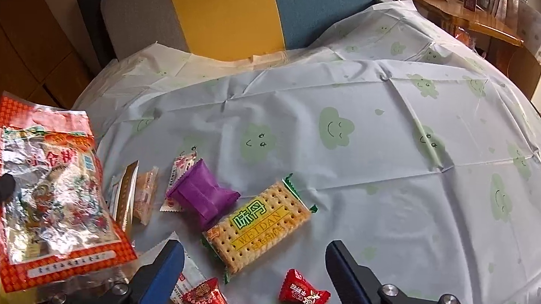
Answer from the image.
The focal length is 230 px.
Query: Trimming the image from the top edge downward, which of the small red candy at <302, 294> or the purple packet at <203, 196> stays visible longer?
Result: the small red candy
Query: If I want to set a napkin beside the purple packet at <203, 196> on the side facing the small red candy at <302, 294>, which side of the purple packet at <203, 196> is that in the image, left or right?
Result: right
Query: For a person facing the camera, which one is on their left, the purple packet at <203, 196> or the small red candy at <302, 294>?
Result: the small red candy
